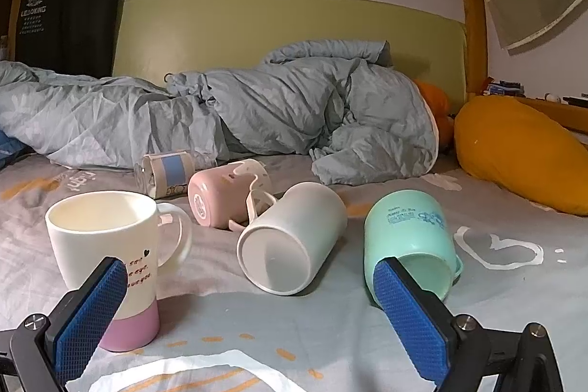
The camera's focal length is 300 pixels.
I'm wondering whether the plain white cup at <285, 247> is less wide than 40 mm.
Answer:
no
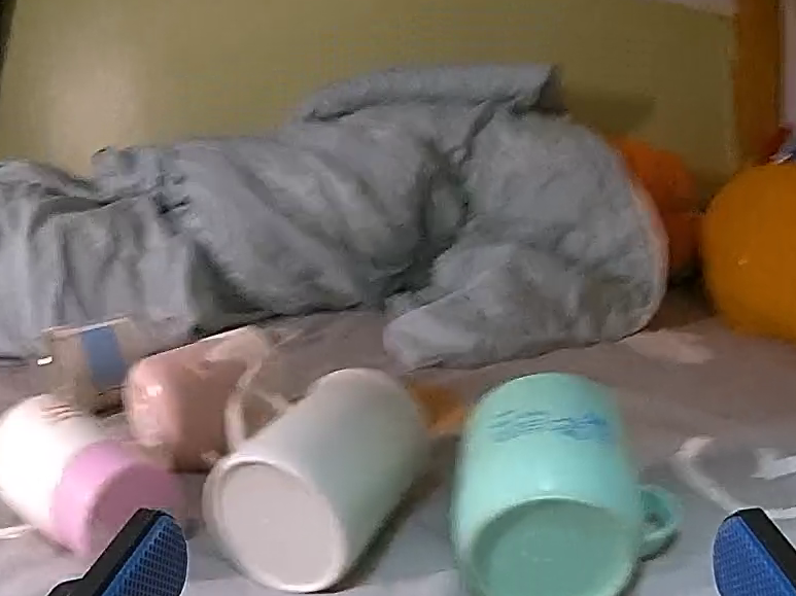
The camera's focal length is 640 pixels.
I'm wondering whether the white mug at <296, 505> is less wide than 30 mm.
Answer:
no
